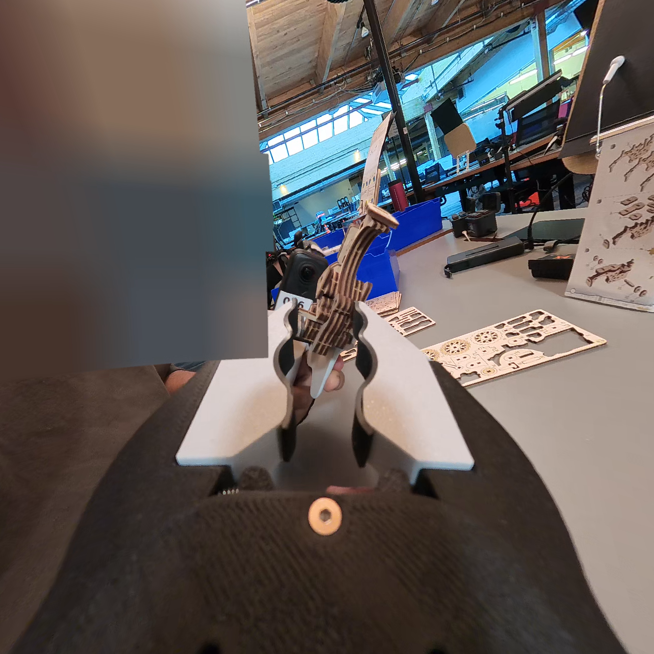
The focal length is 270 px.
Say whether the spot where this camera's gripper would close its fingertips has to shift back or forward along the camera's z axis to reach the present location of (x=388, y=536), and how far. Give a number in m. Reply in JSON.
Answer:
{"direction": "back", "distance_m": 0.105}

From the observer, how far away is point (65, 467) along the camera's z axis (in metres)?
0.205

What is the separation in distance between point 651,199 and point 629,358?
15.4cm

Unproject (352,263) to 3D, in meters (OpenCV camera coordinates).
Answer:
(0.014, -0.035, 0.152)

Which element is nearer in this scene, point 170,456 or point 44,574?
point 170,456

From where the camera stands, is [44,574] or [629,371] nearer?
[44,574]

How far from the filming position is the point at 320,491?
0.233 m

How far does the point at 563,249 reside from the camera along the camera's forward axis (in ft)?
1.489

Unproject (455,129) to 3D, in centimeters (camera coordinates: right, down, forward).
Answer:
(112.2, -171.9, 239.4)

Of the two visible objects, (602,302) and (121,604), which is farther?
(602,302)

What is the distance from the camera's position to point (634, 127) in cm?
26.2

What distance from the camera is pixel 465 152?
2452 mm

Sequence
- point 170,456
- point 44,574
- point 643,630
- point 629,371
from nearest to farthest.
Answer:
1. point 170,456
2. point 643,630
3. point 44,574
4. point 629,371

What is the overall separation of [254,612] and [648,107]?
0.466m

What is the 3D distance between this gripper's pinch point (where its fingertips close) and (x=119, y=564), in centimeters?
12.5

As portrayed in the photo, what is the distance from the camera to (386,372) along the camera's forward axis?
0.088 metres

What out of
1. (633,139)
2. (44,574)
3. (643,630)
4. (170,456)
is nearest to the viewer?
(170,456)

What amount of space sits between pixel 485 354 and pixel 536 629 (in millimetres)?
297

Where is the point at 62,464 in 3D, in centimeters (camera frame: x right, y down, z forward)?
(-19.7, 10.2, 20.5)

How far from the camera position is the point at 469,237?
742 mm

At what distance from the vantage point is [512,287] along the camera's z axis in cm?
40.8

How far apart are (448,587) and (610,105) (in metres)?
0.473

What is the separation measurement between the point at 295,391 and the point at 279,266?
106.0 cm

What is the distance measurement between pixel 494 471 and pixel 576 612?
2.2 cm

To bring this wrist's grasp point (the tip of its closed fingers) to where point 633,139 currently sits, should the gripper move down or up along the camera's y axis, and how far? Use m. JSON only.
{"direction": "up", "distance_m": 0.164}

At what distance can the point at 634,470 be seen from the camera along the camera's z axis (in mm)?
160

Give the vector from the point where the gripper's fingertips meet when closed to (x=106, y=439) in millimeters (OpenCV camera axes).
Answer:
(-189, 111, 83)
